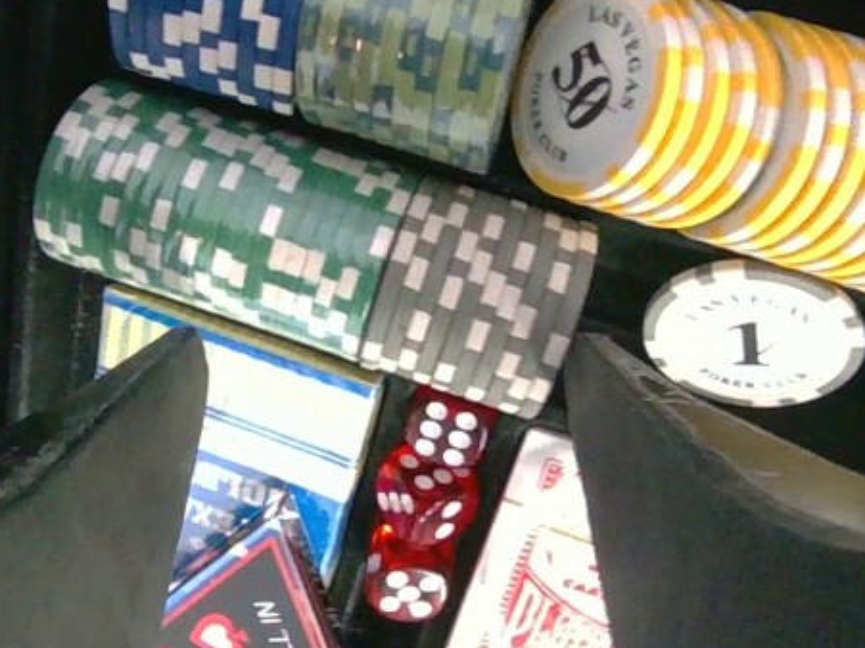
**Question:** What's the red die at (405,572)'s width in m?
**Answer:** 0.020m

